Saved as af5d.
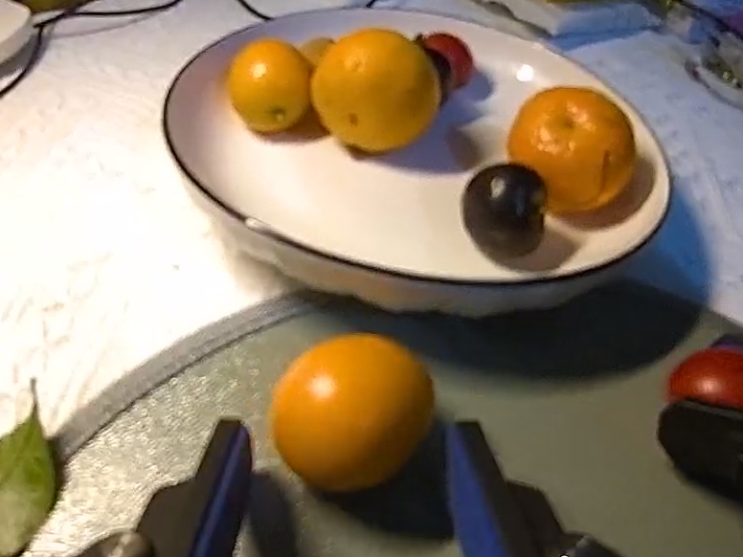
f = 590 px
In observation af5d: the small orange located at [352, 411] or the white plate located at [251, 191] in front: The small orange.
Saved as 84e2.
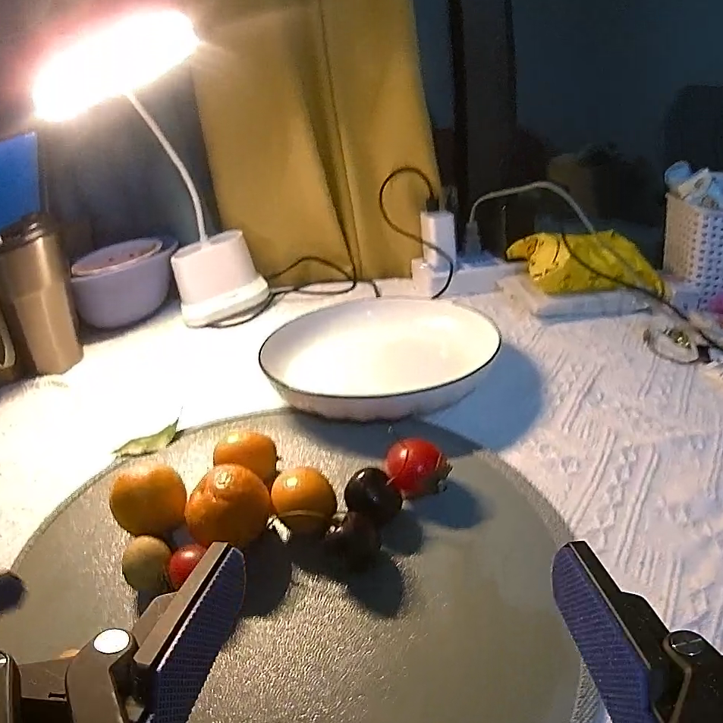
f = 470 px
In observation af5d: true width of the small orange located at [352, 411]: 1.3 inches.
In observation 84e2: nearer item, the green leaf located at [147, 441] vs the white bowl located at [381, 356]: The green leaf.
